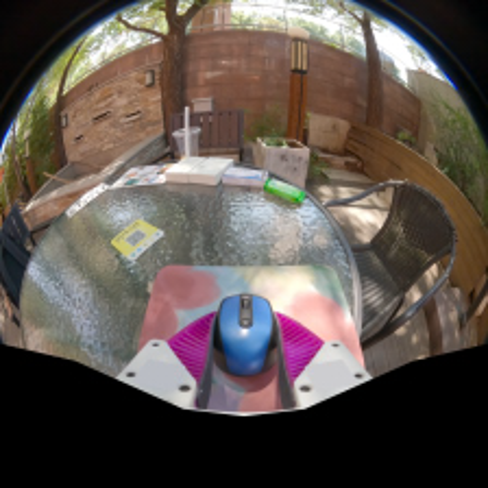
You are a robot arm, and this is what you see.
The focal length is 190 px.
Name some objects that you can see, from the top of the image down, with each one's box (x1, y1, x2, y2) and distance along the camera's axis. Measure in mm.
wooden bench: [170, 109, 244, 161], 1026 mm
planter box: [307, 113, 351, 155], 2704 mm
clear plastic cup: [172, 126, 200, 159], 491 mm
planter box: [253, 137, 309, 187], 1576 mm
white book: [187, 157, 233, 185], 439 mm
white book: [166, 157, 203, 183], 440 mm
white book: [222, 168, 268, 187], 434 mm
yellow card: [111, 220, 163, 259], 306 mm
colorful mouse pad: [137, 266, 364, 412], 226 mm

